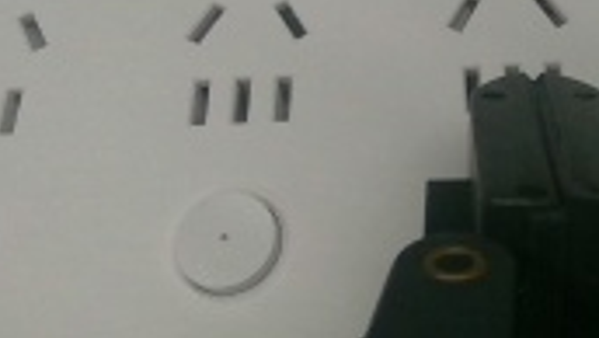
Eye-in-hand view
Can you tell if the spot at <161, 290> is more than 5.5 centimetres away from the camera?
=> Yes.
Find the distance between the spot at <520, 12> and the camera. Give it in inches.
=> 4.5 inches.
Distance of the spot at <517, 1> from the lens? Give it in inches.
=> 4.5 inches.
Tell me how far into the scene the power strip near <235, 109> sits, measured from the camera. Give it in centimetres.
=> 11.8 centimetres.
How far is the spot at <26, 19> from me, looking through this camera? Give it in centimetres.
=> 13.1 centimetres.
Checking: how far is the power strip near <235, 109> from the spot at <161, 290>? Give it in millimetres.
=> 28 millimetres.
